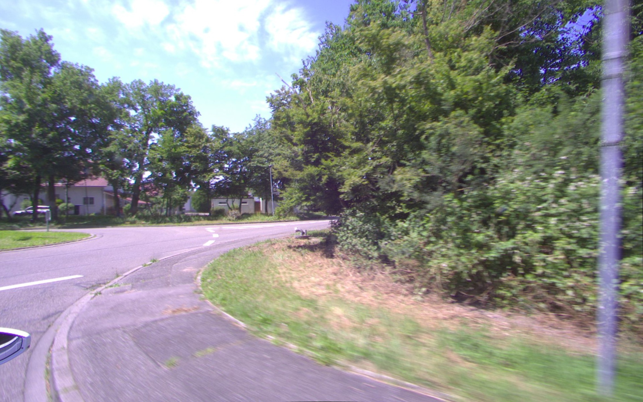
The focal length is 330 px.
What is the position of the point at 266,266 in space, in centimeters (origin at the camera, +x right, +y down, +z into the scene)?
(-135, 137, 794)

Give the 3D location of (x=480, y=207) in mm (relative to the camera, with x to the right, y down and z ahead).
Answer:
(3479, 7, 7206)

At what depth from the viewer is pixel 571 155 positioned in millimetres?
6348

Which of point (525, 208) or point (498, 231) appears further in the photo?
point (498, 231)

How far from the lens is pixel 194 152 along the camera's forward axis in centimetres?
2977

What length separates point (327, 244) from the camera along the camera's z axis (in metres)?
11.3

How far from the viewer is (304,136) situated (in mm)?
11184

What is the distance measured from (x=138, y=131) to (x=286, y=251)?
91.1 feet

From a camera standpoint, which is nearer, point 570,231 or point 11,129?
point 570,231

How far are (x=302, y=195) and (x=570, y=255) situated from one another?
21.9 ft

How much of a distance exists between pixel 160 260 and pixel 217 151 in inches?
1004

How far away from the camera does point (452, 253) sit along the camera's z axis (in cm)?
665

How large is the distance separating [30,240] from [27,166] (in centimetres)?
2291

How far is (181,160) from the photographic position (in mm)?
30849

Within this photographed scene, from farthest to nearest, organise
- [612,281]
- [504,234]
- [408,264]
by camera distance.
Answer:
[408,264]
[504,234]
[612,281]

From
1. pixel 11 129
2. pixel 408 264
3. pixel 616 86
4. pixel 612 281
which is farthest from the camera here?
pixel 11 129

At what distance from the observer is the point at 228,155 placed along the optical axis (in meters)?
32.5

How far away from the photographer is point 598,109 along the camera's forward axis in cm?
633

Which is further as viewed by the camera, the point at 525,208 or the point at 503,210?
the point at 503,210

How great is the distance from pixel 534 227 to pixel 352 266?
429 centimetres

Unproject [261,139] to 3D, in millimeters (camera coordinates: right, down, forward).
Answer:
(-6536, -7024, 35314)

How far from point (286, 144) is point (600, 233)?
28.0 ft

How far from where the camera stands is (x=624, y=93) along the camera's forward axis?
2245 mm
